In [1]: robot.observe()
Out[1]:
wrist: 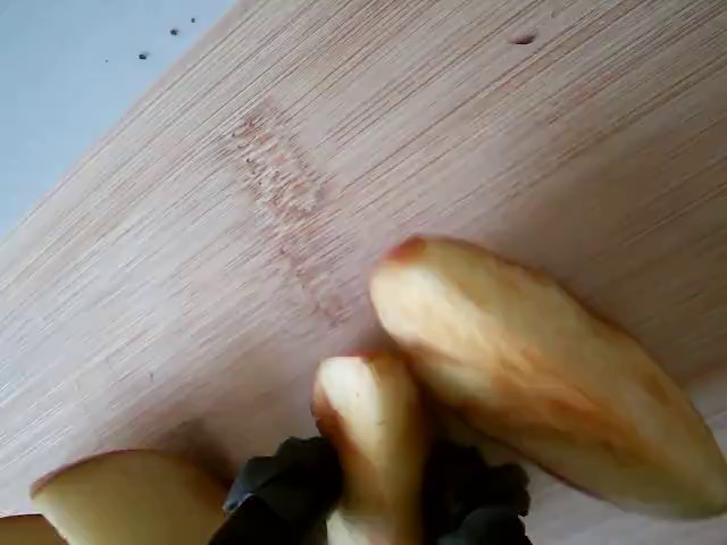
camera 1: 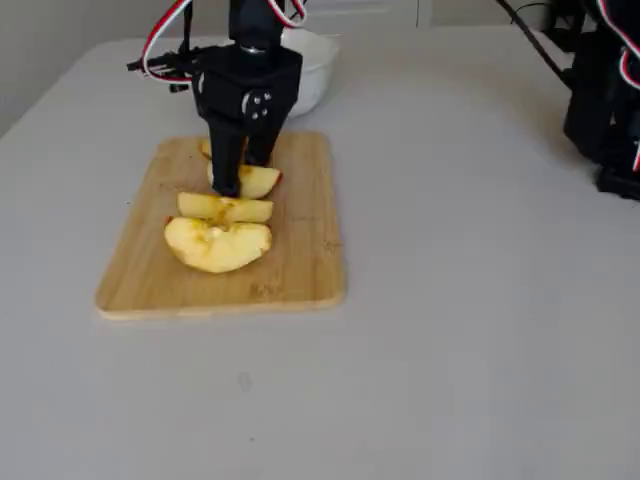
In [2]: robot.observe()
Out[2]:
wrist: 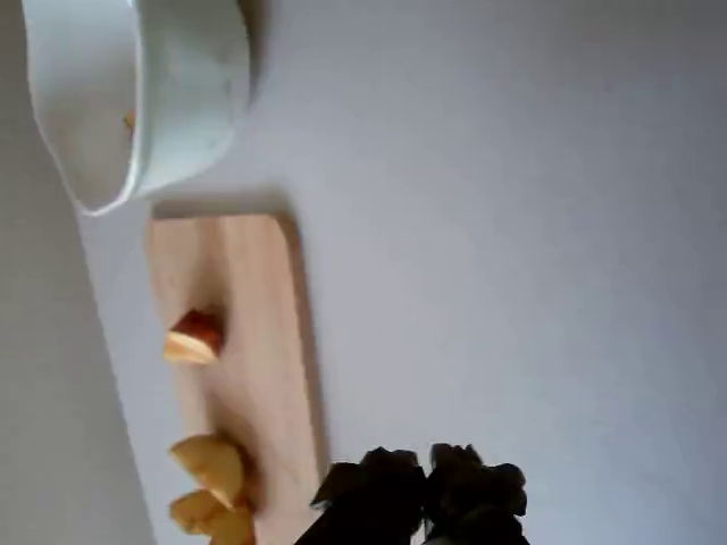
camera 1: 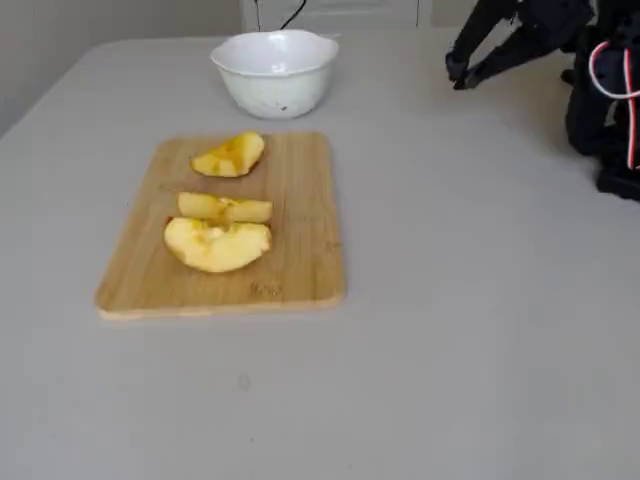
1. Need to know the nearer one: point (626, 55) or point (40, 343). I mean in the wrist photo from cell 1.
point (626, 55)
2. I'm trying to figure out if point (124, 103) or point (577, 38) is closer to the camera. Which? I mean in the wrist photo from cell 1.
point (577, 38)
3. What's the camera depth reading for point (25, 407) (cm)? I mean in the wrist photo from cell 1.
14.7 cm
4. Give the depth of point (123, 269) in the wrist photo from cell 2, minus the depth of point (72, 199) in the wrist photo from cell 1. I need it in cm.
21.5 cm
